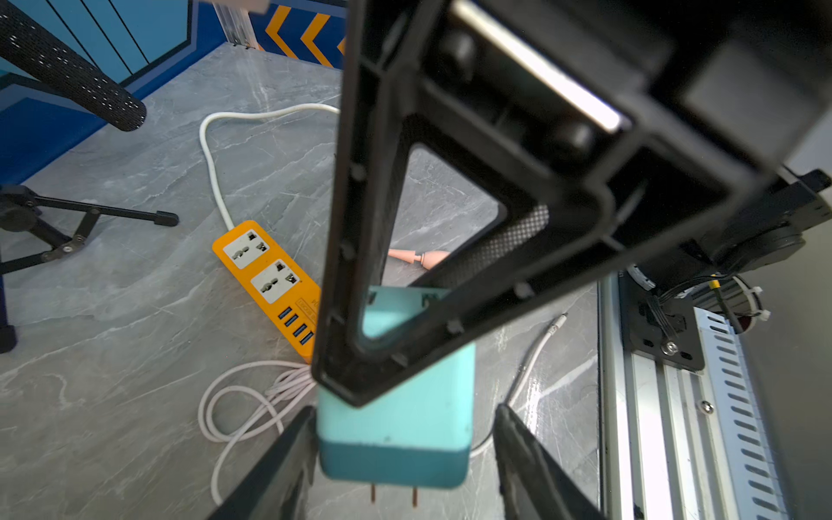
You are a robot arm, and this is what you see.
hand lateral shift for the power strip at [265, 279]: 13.5 centimetres left.
TCP to the power strip at [265, 279] along tool axis: 17.7 centimetres.
